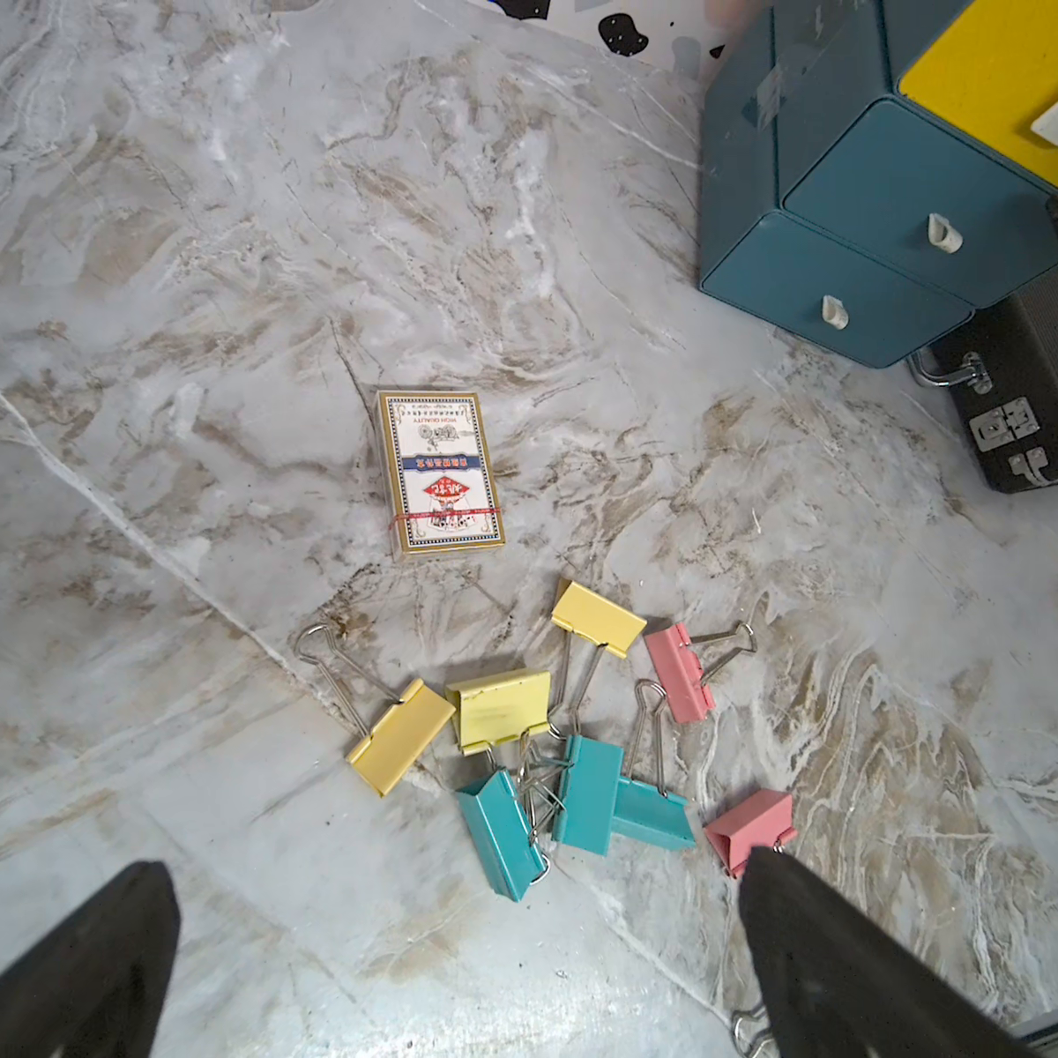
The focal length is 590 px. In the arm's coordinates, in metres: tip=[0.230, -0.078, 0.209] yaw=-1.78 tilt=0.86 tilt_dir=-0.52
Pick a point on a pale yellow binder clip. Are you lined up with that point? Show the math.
Pale yellow binder clip: at (390, 747)
Where the gripper would land if lowered vertically: (311, 814)
Error right in the picture ≈ 0.033 m
Error up in the picture ≈ 0.027 m
Picture right, in the arm's axes = (cos(yaw), sin(yaw)) = (cos(-1.78), sin(-1.78)) = (-0.208, -0.978)
Picture up, in the arm's axes = (-sin(yaw), cos(yaw)) = (0.978, -0.208)
Move = error right × picture right + error up × picture up = 0.033 × (-0.208, -0.978) + 0.027 × (0.978, -0.208) = (0.020, -0.038) m
Target = tip + move = (0.230, -0.078) + (0.020, -0.038) = (0.250, -0.116) m
Length of the move = √(0.020² + (-0.038)²) = 0.043 m
Lined up (within 0.02 m)? 0.043 ≥ 0.02, so no
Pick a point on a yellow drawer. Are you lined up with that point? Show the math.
Yellow drawer: at (1018, 49)
Where the gripper would land if lowered vertically: (311, 814)
Error right in the picture ≈ 0.295 m
Error up in the picture ≈ 0.337 m
Picture right, in the arm's axes = (cos(yaw), sin(yaw)) = (cos(-1.78), sin(-1.78)) = (-0.208, -0.978)
Picture up, in the arm's axes = (-sin(yaw), cos(yaw)) = (0.978, -0.208)
Move = error right × picture right + error up × picture up = 0.295 × (-0.208, -0.978) + 0.337 × (0.978, -0.208) = (0.268, -0.359) m
Target = tip + move = (0.230, -0.078) + (0.268, -0.359) = (0.498, -0.437) m
Length of the move = √(0.268² + (-0.359)²) = 0.448 m
Lined up (within 0.02 m)? 0.448 ≥ 0.02, so no
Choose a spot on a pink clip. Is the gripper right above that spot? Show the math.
Pink clip: at (754, 824)
Where the gripper would land if lowered vertically: (311, 814)
Error right in the picture ≈ 0.238 m
Error up in the picture ≈ -0.008 m
Picture right, in the arm's axes = (cos(yaw), sin(yaw)) = (cos(-1.78), sin(-1.78)) = (-0.208, -0.978)
Picture up, in the arm's axes = (-sin(yaw), cos(yaw)) = (0.978, -0.208)
Move = error right × picture right + error up × picture up = 0.238 × (-0.208, -0.978) + (-0.008) × (0.978, -0.208) = (-0.057, -0.231) m
Target = tip + move = (0.230, -0.078) + (-0.057, -0.231) = (0.173, -0.309) m
Length of the move = √((-0.057)² + (-0.231)²) = 0.238 m
Lined up (within 0.02 m)? 0.238 ≥ 0.02, so no
